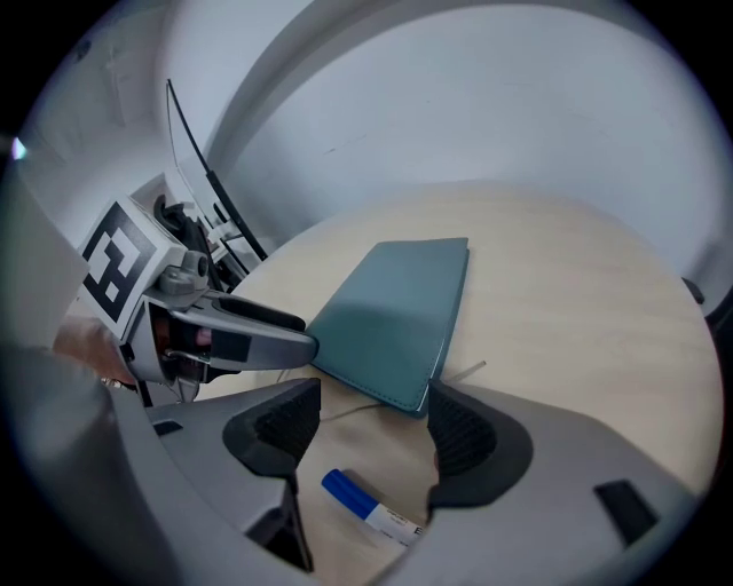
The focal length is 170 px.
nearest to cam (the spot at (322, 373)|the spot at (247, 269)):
The spot at (322, 373).
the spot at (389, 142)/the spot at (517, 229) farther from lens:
The spot at (389, 142).
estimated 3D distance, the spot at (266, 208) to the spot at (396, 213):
1.327 meters.
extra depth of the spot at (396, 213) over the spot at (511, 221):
0.182 meters.
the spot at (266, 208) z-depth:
1.240 meters.
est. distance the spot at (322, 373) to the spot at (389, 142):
0.749 meters.
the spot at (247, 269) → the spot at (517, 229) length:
2.467 meters.
